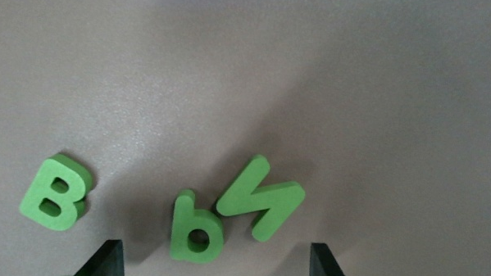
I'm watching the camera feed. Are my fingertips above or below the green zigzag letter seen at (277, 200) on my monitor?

In the picture, the fingertips are below the green zigzag letter seen at (277, 200).

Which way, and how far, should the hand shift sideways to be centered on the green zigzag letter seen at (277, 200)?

It comes to 2.8 centimeters to the right.

